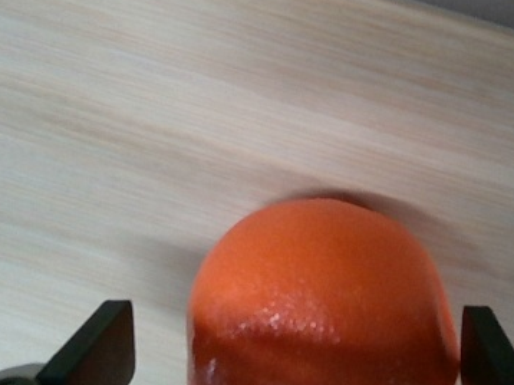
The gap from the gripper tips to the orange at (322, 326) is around 4 cm.
